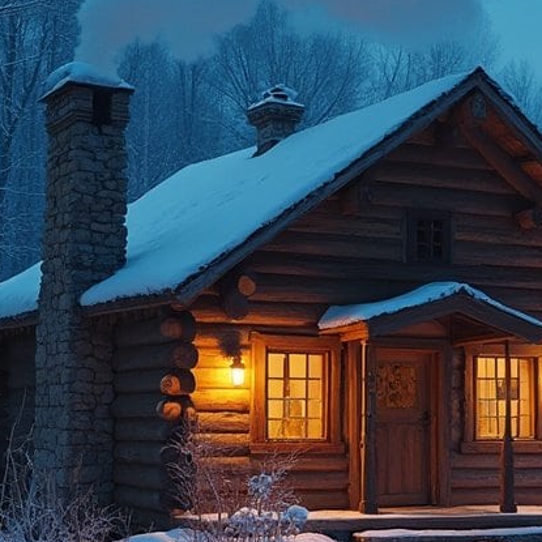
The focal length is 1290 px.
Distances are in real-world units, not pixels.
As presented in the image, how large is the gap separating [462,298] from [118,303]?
13.5 feet

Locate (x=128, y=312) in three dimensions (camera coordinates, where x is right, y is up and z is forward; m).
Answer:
(-1.78, -0.51, 16.51)

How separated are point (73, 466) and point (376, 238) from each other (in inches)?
188

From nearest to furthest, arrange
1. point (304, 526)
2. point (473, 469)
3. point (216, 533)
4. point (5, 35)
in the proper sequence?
point (216, 533) < point (304, 526) < point (473, 469) < point (5, 35)

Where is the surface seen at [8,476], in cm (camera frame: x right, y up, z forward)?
(-387, -301, 1991)

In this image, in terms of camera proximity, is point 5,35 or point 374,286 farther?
point 5,35

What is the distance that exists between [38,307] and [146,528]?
3949mm

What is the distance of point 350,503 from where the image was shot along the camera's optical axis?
16436 mm

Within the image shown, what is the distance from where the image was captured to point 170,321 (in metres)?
15.1

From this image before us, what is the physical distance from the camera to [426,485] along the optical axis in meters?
17.0

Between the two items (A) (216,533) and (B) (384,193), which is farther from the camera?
(B) (384,193)

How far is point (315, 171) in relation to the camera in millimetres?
15862

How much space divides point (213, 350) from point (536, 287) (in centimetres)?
475

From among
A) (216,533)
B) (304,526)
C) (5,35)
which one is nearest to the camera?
(216,533)

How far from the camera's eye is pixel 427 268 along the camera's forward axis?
55.7 ft

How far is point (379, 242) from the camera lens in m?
16.8

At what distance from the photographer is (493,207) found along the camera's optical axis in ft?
57.1

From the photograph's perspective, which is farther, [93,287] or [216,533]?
[93,287]

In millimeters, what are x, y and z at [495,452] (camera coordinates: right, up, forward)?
(2999, -2410, 17321)

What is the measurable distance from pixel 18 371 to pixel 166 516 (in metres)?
6.90

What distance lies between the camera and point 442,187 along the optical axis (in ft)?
56.0

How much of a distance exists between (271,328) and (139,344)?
1660 millimetres

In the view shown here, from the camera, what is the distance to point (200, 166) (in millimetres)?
23706
